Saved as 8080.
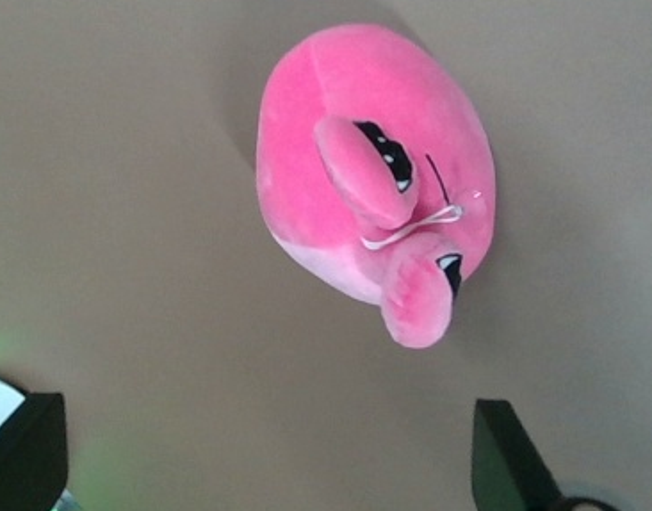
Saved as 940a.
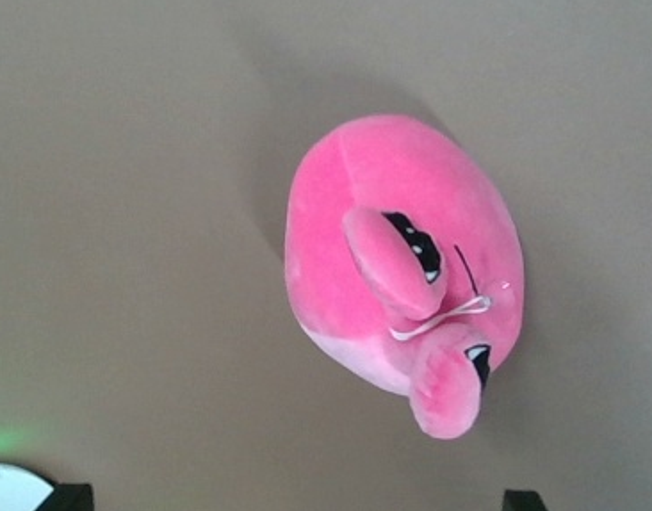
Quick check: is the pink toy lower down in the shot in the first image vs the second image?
No
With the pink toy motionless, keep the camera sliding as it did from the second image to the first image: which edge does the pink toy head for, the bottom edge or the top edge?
The top edge
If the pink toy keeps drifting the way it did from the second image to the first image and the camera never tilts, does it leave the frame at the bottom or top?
Top
